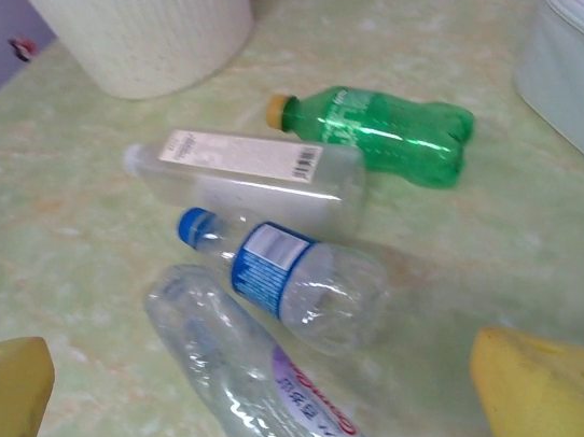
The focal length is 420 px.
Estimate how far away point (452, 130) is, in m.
0.282
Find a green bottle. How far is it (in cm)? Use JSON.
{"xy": [411, 140], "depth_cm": 28.9}
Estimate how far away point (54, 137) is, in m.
0.486
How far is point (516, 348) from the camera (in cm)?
7.8
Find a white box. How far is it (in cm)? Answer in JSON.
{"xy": [554, 76], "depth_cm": 30.2}
